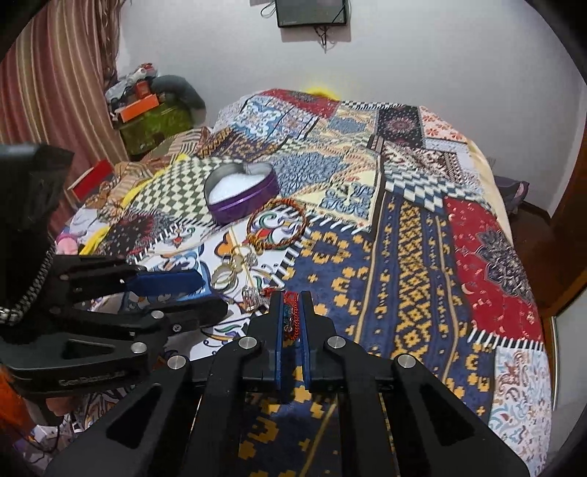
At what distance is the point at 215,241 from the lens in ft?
0.66

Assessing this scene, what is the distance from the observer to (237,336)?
0.420 ft

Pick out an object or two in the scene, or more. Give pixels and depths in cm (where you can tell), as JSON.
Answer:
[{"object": "striped curtain", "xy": [55, 73]}, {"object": "patterned cloth", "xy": [404, 239], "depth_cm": 19.9}, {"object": "cluttered green box", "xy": [154, 117], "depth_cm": 119.5}]

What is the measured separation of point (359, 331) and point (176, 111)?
5.948 ft

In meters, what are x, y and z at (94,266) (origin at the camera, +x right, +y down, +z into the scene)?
(-0.143, 0.018, 0.125)

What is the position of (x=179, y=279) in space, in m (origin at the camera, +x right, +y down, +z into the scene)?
(-0.075, 0.026, 0.147)

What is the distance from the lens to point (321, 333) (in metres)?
0.09

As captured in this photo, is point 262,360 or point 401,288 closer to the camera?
point 262,360

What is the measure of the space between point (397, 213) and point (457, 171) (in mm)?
334

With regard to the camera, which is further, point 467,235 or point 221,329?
point 467,235

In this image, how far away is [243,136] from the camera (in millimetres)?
514

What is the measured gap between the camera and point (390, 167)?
0.31 meters

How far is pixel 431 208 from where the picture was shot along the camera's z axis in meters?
0.23

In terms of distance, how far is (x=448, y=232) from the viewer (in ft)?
0.66

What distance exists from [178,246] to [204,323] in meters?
0.16

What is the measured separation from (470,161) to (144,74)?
1.90 m

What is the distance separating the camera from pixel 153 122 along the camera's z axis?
3.934 ft

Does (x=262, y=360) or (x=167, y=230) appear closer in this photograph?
(x=262, y=360)
